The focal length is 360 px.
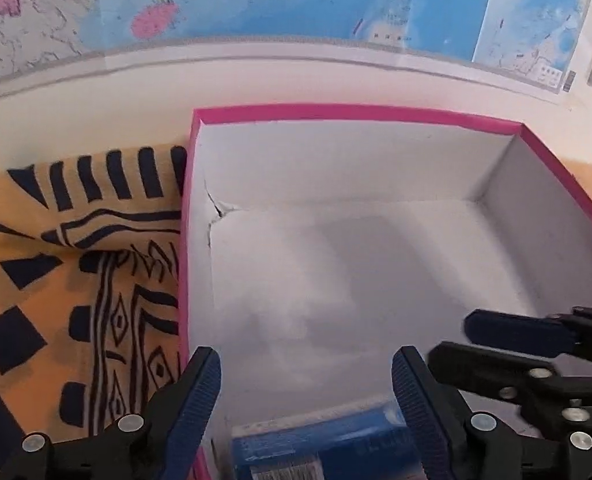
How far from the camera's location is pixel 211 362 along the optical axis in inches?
4.34

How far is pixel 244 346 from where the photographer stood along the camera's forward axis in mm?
228

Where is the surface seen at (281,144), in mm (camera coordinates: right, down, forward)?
(-11, -72, 261)

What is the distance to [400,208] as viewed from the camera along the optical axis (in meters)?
0.328

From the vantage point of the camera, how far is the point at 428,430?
0.078 metres

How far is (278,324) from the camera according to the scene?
9.50 inches

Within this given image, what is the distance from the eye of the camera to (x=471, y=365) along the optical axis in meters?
0.118

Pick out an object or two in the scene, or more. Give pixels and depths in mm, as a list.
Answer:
- orange patterned cloth (34, 318): 228 mm
- pink-rimmed white box (363, 114): 253 mm
- blue medicine box (323, 456): 129 mm

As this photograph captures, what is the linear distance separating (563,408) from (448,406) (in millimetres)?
43

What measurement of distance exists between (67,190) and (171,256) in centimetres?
12.1

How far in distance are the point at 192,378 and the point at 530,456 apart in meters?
0.094

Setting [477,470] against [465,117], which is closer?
[477,470]

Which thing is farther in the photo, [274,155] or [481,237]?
[481,237]

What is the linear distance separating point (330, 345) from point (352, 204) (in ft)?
0.462

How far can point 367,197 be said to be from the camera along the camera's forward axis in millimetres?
320

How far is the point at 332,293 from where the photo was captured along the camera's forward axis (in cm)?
26.2

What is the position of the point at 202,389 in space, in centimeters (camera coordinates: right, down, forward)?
(-2.8, 4.4, 9.7)
